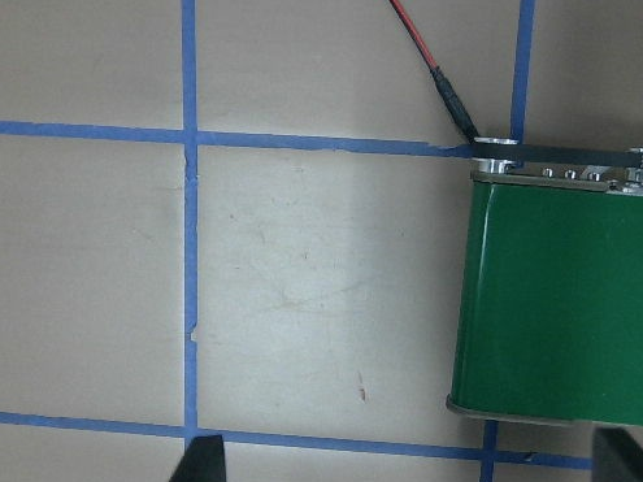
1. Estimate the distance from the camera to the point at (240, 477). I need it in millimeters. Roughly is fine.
504
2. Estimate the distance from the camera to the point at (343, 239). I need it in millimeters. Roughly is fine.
455
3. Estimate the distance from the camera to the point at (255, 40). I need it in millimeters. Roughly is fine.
434
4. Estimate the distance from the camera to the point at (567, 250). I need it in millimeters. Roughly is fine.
367
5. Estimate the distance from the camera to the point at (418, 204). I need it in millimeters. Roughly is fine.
443
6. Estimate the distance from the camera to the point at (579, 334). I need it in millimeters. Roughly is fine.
376
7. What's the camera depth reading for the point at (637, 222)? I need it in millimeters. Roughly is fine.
358
